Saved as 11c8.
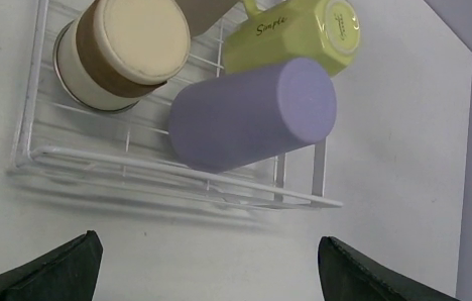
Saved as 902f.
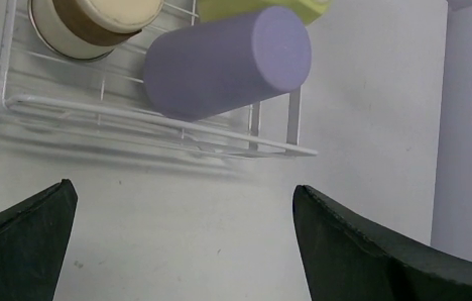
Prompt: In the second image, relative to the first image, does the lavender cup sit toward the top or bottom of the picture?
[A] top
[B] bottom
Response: A

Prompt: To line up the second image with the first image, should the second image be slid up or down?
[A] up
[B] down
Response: B

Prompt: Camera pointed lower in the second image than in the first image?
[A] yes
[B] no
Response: A

